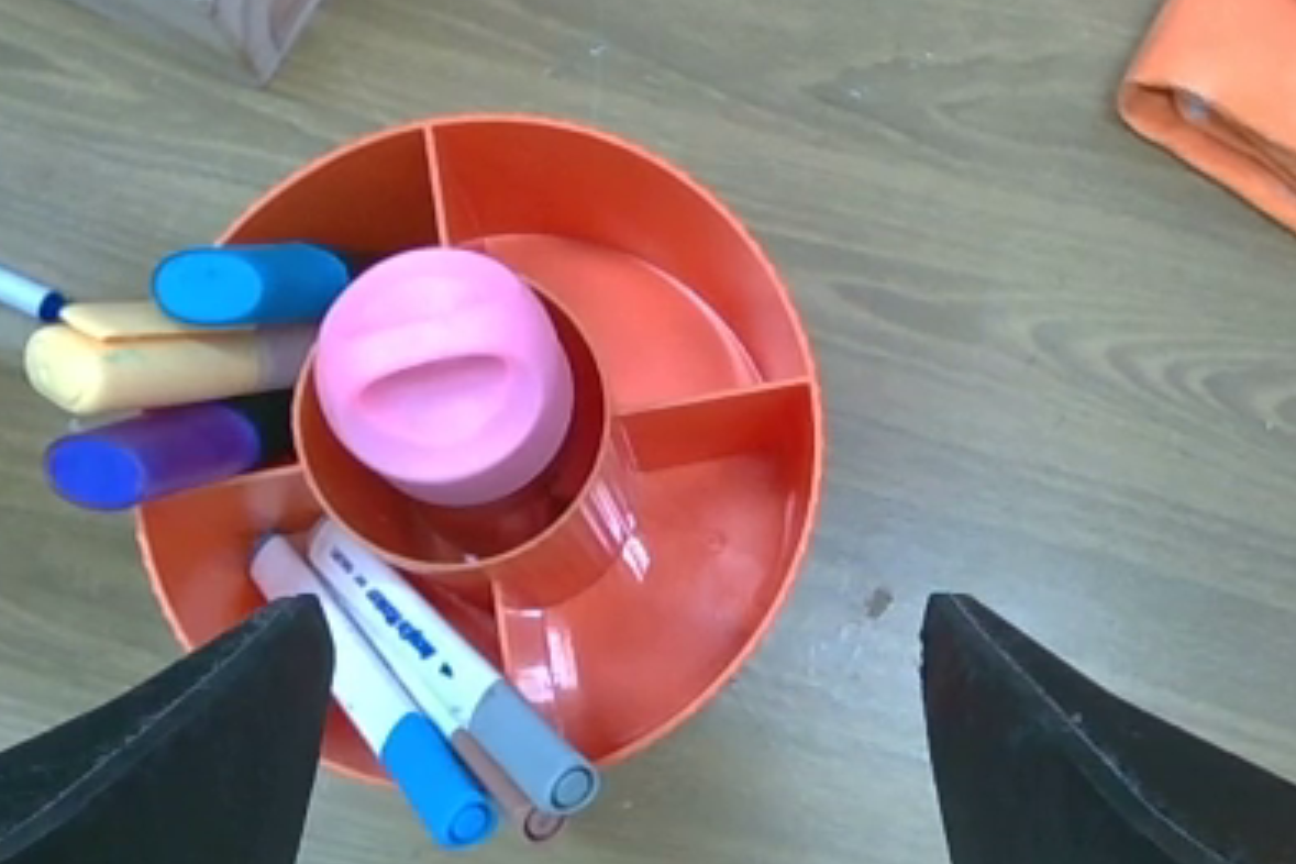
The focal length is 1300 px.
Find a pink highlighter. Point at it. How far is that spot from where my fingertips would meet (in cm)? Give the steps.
Where the fingertips would meet: pixel (618, 627), depth: about 14.9 cm
Pink highlighter: pixel (436, 367), depth: about 21.3 cm
Forward = object depth - fingertip depth = 21.3 - 14.9 = 6.4 cm
Right of the fingertips: about -3.3 cm
Down from the fingertips: about -3.4 cm
Total distance = sqrt(forward^2 + right^2 + down^2) = sqrt(6.4^2 + (-3.3)^2 + (-3.4)^2) = 8.0 cm
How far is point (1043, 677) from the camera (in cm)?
11.4
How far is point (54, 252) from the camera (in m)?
0.390
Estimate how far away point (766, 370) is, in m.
0.333
